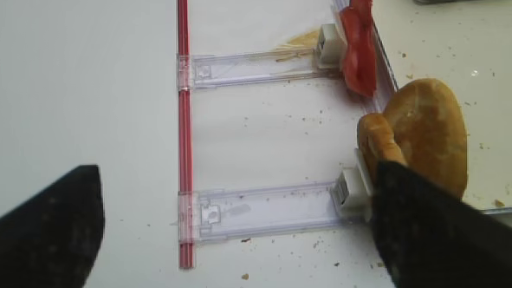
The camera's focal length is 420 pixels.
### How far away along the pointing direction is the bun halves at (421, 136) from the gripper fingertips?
149 mm

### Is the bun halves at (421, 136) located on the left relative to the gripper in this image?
no

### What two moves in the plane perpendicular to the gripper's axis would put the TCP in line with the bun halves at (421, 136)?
right by 124 mm, down by 59 mm

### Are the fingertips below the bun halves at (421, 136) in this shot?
yes

